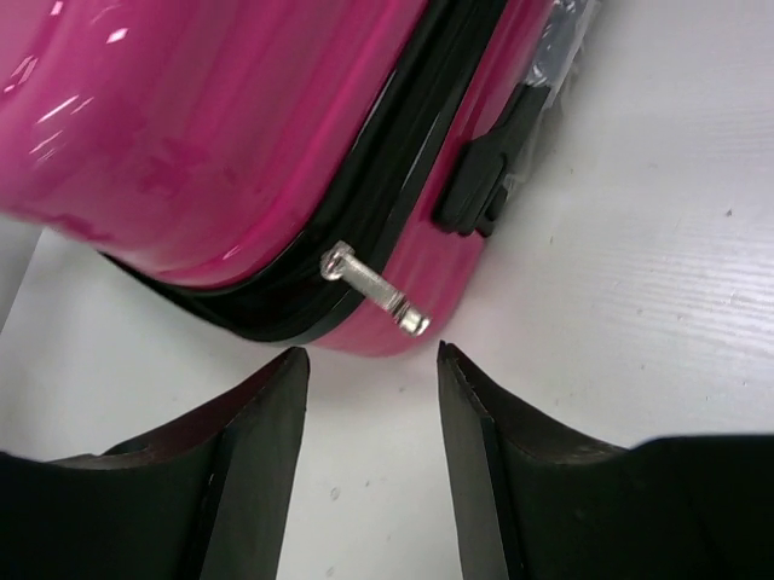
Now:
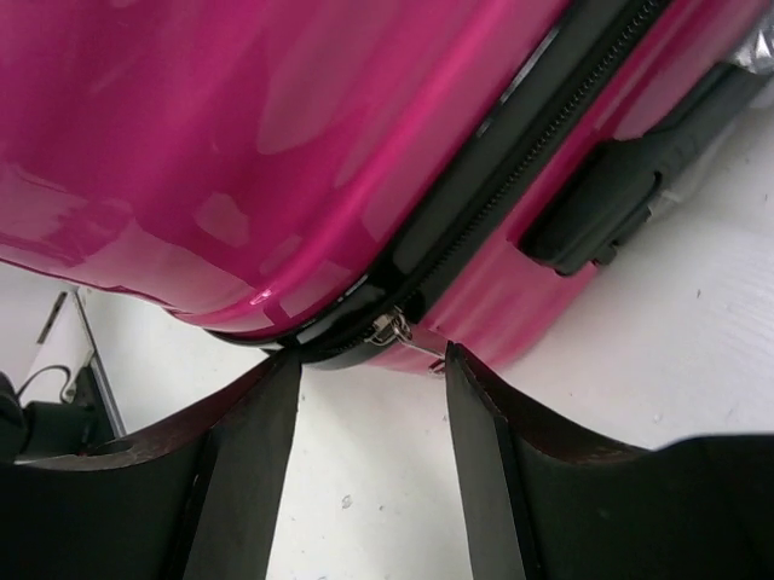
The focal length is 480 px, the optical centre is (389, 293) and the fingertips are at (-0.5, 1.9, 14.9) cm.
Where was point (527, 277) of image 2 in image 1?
[440, 245]
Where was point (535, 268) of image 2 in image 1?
[444, 238]
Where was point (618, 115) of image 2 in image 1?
[472, 121]
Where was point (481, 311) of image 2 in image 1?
[415, 275]
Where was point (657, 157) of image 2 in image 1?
[500, 143]
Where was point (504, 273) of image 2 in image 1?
[425, 243]
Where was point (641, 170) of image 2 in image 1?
[493, 153]
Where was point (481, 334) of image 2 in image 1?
[418, 294]
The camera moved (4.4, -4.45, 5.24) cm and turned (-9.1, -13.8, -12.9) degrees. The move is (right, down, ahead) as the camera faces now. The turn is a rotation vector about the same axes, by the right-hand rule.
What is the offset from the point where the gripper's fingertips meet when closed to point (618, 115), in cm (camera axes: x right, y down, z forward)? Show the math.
Same point in image 1: (472, 121)
Lens distortion: small
Without the rotation = (472, 121) rotated by (9.1, 13.8, 12.9) degrees = (663, 51)
Shift in y = 51 - 115 = -64 px
Pixels from centre = 51 - 293 = -242 px
Depth = (focal length * move down - pixels from centre * move ahead) / shift = (480 * (-4.45) - (-242) * 5.24) / (-64) = (-2136 - (-1268.08)) / (-64) = -867.92 / (-64) = 13.6 cm
Right of the camera = (x - centre x) * depth / focal length = (618 - 389) * 13.6 / 480 = 6.5 cm
Down from the camera = (y - centre y) * depth / focal length = (115 - 293) * 13.6 / 480 = -5.0 cm
Offset = (right, down, depth) - fingertips = (6.5, -5.0, 13.6) - (-0.5, 1.9, 14.9) = (7.0, -6.9, -1.3) cm
Would the fingertips close on that exact spot? no
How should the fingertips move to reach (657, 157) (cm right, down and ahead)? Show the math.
Same point in image 1: (500, 143)
Lens distortion: small
Without the rotation = (500, 143) rotated by (9.1, 13.8, 12.9) degrees = (691, 82)
Shift in y = 82 - 157 = -75 px
Pixels from centre = 82 - 293 = -211 px
Depth = (focal length * move down - pixels from centre * move ahead) / shift = (480 * (-4.45) - (-211) * 5.24) / (-75) = (-2136 - (-1105.64)) / (-75) = -1030.36 / (-75) = 13.7 cm
Right of the camera ~ 7.8 cm
Down from the camera ~ -3.9 cm
Offset = (right, down, depth) - fingertips = (7.8, -3.9, 13.7) - (-0.5, 1.9, 14.9) = (8.3, -5.8, -1.2) cm
Would the fingertips close on that exact spot? no
